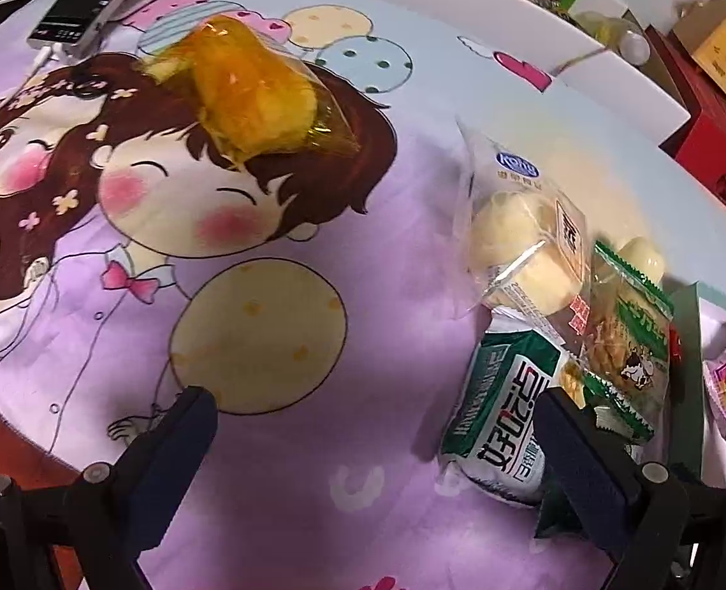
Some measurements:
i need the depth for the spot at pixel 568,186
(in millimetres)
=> 220 millimetres
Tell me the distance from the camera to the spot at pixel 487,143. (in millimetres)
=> 147 millimetres
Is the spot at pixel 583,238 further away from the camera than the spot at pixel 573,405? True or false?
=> true
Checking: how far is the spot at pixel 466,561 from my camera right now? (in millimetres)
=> 133 millimetres
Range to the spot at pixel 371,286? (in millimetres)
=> 162 millimetres
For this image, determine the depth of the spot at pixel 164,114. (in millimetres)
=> 168 millimetres
